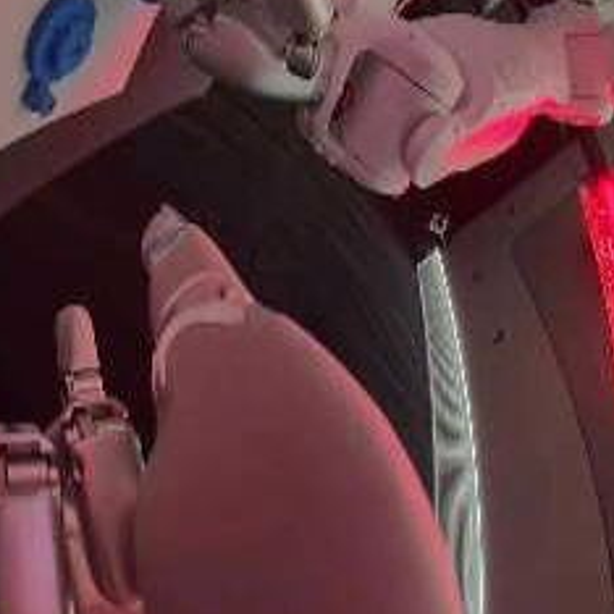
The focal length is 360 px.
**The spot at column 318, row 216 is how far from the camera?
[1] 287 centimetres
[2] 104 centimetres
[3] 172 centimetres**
[3]

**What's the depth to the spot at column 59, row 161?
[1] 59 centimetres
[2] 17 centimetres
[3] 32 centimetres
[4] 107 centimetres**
[3]

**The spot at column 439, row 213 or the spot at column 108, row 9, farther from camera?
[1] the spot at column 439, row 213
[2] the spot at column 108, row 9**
[1]

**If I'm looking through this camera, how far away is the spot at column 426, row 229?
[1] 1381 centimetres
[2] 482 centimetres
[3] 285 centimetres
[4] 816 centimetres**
[3]

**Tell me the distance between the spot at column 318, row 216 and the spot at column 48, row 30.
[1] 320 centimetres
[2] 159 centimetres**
[2]

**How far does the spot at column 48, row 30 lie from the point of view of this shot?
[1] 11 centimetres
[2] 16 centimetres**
[2]

